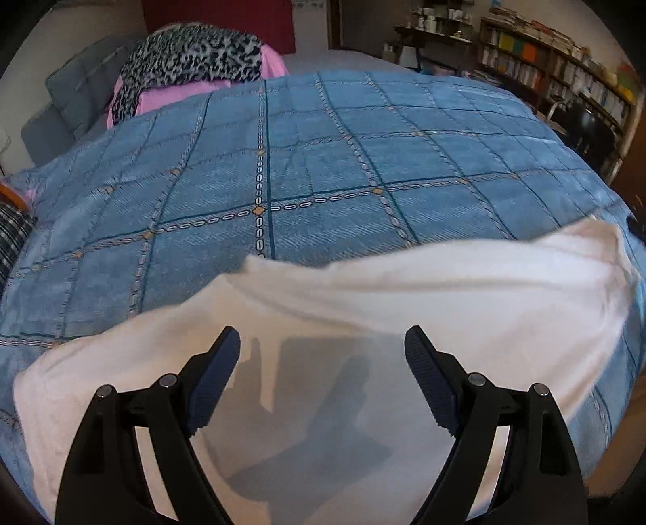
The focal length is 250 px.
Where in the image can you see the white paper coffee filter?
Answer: I can't tell, because I don't see any white paper coffee filter.
What distance separates the bedspread at pixel <323, 162> from the camera? Use a full sentence.
Answer: The bedspread at pixel <323, 162> is at a depth of 29.8 cm.
